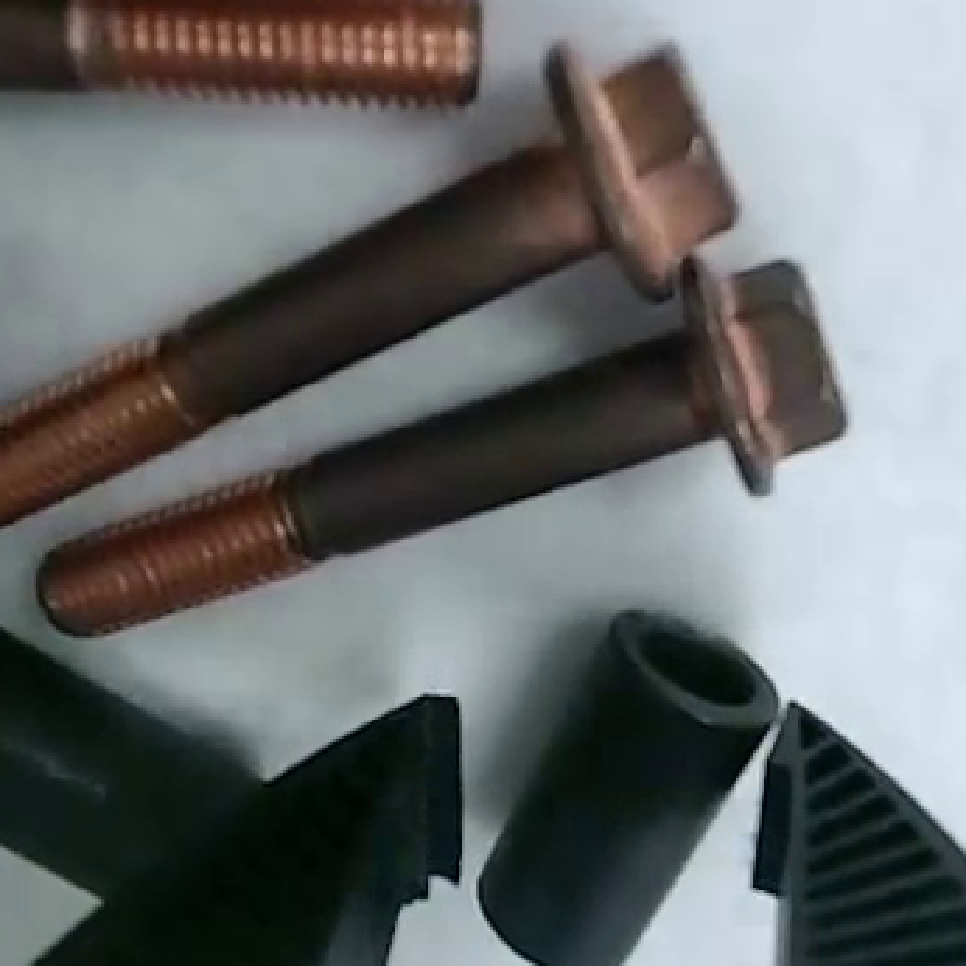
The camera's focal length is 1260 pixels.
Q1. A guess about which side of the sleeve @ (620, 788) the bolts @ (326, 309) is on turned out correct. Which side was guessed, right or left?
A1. left

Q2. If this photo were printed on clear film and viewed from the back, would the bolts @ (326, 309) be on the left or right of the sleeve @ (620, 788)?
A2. right

